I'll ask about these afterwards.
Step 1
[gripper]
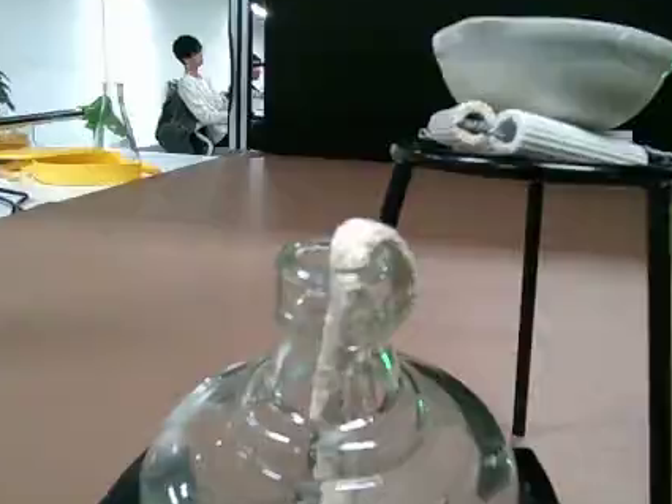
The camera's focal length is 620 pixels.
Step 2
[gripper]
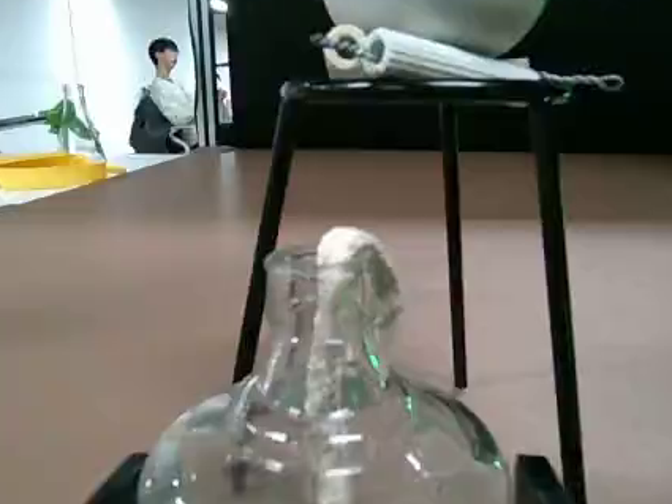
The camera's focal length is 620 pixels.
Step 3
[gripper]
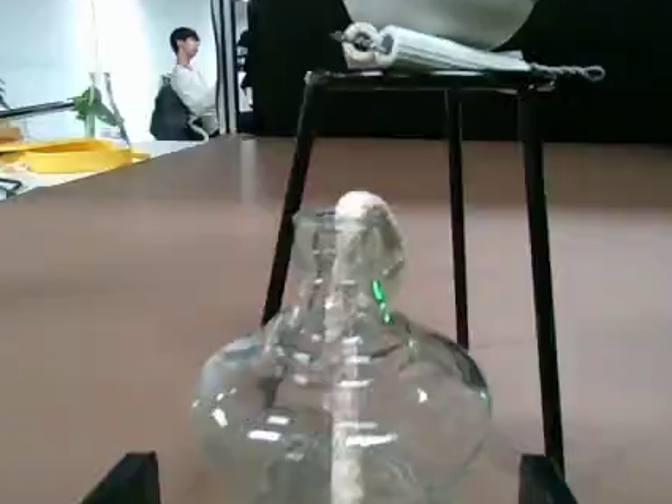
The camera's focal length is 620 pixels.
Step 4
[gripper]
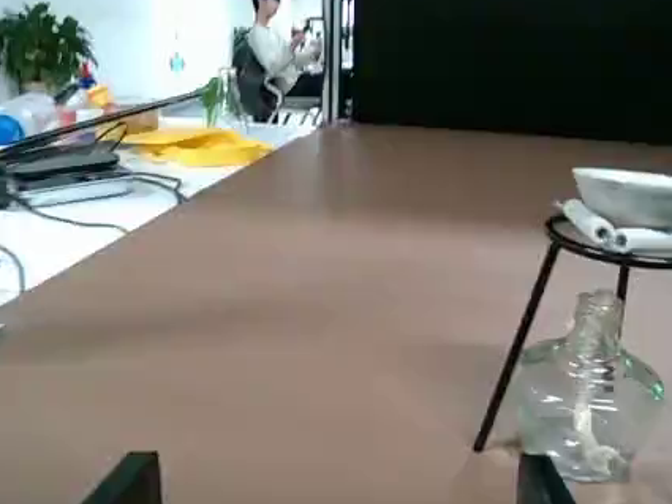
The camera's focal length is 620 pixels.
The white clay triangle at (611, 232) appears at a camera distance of 26.2 cm.
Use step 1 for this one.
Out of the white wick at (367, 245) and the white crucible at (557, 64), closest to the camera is the white wick.
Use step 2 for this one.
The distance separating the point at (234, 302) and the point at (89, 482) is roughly 18.1 cm.
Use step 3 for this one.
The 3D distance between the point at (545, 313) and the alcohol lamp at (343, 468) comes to 7.9 cm.
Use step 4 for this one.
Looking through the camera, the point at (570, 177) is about 99.2 cm away.
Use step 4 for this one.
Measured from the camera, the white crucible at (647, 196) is 25.6 cm away.
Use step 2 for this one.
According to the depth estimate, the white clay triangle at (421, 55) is 14.1 cm from the camera.
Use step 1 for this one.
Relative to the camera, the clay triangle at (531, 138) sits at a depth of 13.9 cm.
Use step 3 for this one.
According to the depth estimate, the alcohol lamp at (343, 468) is 13.6 cm from the camera.
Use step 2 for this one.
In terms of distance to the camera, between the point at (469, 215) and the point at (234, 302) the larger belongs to the point at (469, 215).
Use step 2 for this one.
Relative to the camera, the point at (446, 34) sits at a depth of 14.8 cm.
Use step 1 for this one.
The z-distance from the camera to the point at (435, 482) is 11.0 cm.
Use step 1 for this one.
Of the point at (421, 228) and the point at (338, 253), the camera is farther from the point at (421, 228).
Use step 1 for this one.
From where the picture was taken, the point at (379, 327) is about 11.5 cm away.
